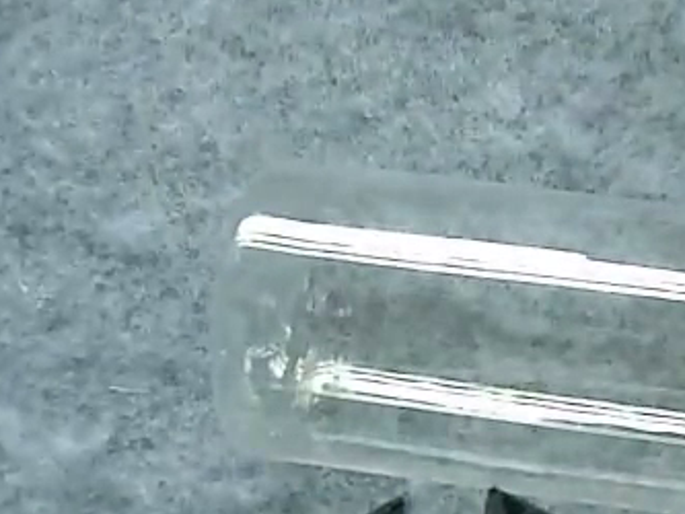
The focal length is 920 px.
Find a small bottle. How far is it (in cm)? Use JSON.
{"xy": [535, 342], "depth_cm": 14.6}
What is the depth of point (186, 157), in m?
0.158
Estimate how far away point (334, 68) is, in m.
0.159
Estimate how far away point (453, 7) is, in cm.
16.0
